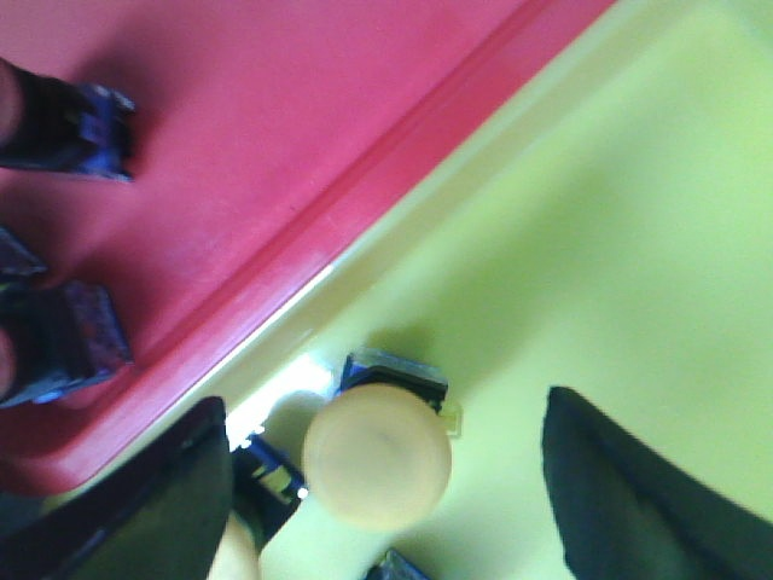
I'd like to know the width of the yellow button at pixel (x=376, y=452). 0.039 m
I'm wondering how far the yellow tray at pixel (x=603, y=243) is from the red tray at pixel (x=302, y=109). 0.122 m
Seen from the camera, which is farther off, the yellow button at pixel (x=376, y=452) or the red tray at pixel (x=302, y=109)? the red tray
